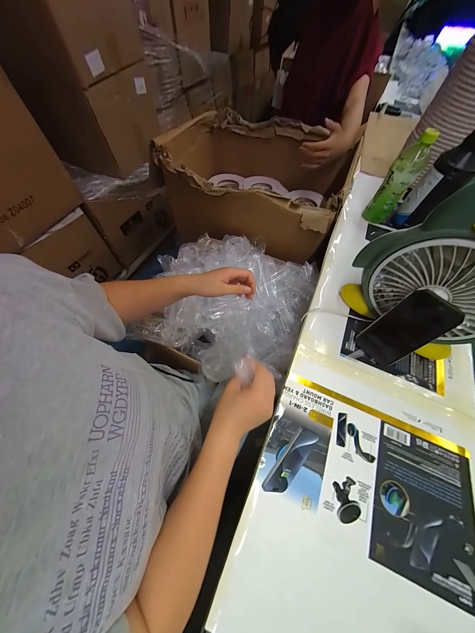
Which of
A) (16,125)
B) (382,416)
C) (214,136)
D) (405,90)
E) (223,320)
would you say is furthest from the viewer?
(405,90)

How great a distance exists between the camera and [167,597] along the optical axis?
0.231 meters

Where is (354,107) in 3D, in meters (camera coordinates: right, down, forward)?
(0.410, -0.732, 0.722)

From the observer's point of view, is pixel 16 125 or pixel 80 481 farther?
pixel 16 125

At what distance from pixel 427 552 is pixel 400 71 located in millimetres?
1956

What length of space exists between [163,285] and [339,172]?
844 mm

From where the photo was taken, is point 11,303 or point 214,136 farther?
point 214,136

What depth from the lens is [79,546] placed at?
0.178 m

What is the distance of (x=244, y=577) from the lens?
272 mm

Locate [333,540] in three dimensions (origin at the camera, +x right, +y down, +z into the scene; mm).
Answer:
(133, 313, 288)

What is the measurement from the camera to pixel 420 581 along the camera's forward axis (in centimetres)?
27.1

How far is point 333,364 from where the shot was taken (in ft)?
1.336

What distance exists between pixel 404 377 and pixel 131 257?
1.424 meters

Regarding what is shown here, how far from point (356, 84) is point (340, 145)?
12.26 inches

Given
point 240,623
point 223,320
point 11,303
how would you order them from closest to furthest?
point 11,303 → point 240,623 → point 223,320

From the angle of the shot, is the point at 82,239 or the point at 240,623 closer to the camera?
the point at 240,623

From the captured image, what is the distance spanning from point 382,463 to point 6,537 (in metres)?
0.447

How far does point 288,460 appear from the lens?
33.0cm

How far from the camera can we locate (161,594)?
0.233 meters

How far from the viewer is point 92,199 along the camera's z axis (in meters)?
0.941

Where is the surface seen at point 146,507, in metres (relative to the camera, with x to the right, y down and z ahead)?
(-0.101, 0.213, 0.230)

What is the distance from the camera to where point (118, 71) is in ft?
2.676

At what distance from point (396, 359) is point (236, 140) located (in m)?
1.024
